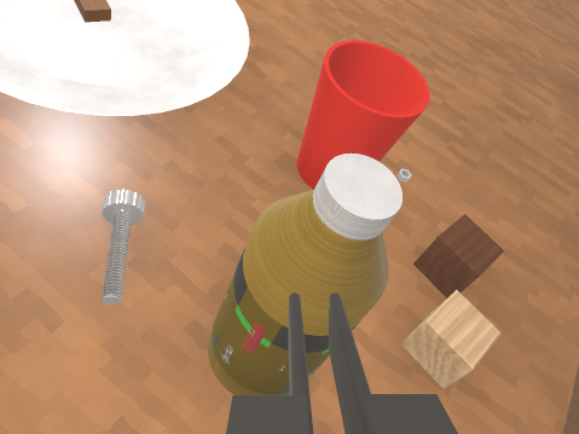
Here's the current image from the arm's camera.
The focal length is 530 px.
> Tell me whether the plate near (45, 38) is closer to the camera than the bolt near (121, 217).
no
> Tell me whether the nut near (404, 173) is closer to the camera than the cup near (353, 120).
no
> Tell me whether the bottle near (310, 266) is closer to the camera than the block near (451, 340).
yes
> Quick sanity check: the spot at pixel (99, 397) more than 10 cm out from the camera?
yes
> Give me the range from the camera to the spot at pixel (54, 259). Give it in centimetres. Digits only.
29.8
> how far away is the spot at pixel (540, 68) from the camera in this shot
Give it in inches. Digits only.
23.5
